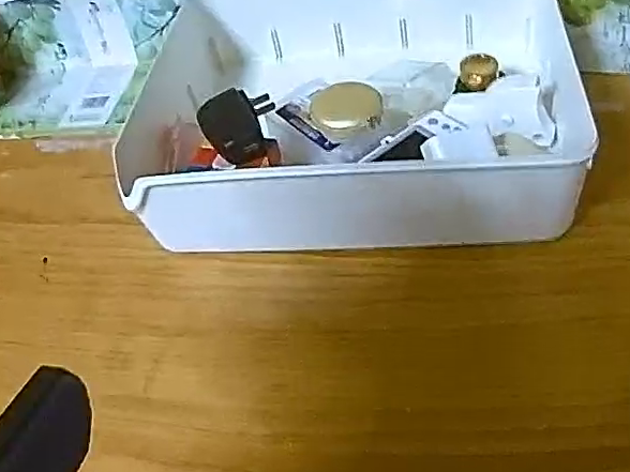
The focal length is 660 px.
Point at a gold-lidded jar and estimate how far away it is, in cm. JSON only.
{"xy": [344, 106], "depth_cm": 48.7}
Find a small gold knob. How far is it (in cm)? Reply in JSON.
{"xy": [476, 64], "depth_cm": 51.3}
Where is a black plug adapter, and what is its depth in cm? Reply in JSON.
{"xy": [230, 119], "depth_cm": 44.9}
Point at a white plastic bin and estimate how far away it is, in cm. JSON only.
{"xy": [357, 219], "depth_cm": 42.7}
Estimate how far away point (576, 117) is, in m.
0.428
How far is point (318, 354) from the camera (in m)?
0.404
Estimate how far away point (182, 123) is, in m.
0.537
